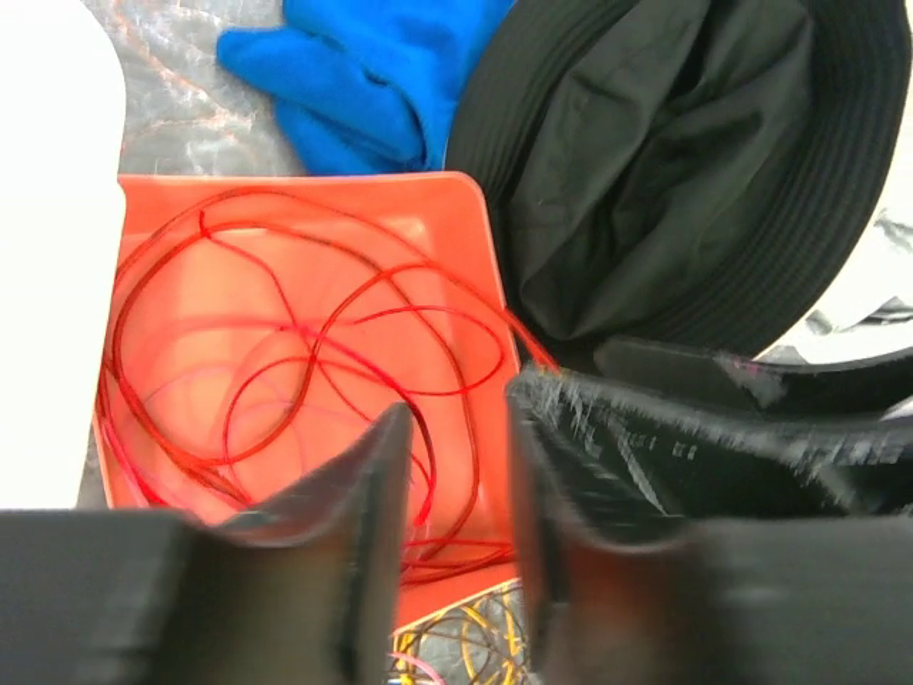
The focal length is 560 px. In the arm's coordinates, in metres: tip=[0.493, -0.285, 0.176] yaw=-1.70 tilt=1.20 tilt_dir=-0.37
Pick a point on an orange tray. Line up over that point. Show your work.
Orange tray: at (181, 374)
Going straight down, the gripper lands at: (302, 448)
Gap right in the image ≈ -0.059 m
Gap up in the image ≈ 0.032 m
Image right, in the arm's axes = (cos(yaw), sin(yaw)) = (cos(-1.70), sin(-1.70)) = (-0.129, -0.992)
Image up, in the arm's axes = (-sin(yaw), cos(yaw)) = (0.992, -0.129)
Move = gap right × image right + gap up × image up = -0.059 × (-0.129, -0.992) + 0.032 × (0.992, -0.129) = (0.039, 0.054) m
Target = tip + move = (0.493, -0.285) + (0.039, 0.054) = (0.532, -0.231) m
Distance to move = √(0.039² + 0.054²) = 0.067 m
Already lined up (within 0.02 m)? 0.067 ≥ 0.02, so no
